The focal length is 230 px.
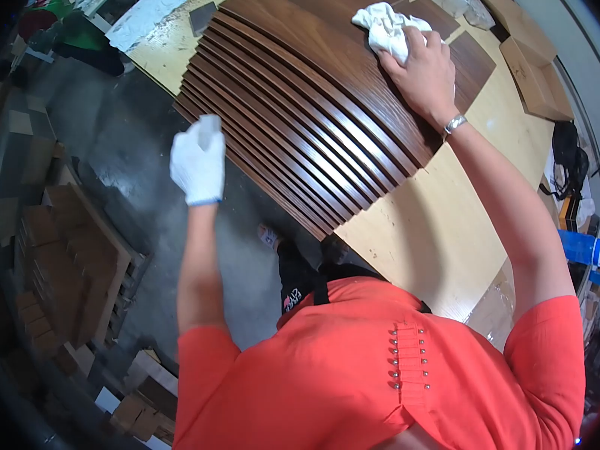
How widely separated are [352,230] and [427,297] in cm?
24.6

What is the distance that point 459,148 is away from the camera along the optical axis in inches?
8.53

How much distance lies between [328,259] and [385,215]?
2.919ft

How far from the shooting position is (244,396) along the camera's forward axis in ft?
0.545

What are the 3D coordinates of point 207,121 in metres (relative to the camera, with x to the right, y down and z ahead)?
(-0.157, -0.173, 0.338)

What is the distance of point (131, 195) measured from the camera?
1262mm

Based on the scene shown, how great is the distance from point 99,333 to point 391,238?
2.120m

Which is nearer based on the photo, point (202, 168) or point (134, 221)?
point (202, 168)

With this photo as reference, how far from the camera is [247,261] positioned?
51.80 inches

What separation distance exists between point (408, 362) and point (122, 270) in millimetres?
1630

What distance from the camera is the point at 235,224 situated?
50.04 inches

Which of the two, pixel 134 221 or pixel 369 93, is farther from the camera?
pixel 134 221

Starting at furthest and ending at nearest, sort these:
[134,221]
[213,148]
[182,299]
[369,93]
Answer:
[134,221], [213,148], [182,299], [369,93]

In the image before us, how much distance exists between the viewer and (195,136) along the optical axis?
0.330m

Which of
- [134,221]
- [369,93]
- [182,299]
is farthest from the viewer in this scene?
[134,221]

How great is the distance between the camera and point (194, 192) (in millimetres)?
329

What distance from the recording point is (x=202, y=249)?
1.072 ft

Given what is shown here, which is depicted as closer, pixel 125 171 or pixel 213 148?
pixel 213 148

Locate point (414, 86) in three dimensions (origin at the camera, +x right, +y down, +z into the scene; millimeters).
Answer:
(140, -169, 218)

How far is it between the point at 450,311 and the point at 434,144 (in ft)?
1.397

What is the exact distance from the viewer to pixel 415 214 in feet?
1.412

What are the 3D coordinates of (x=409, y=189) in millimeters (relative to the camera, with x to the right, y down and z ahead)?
(220, -70, 424)

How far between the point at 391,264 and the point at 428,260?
0.297 ft
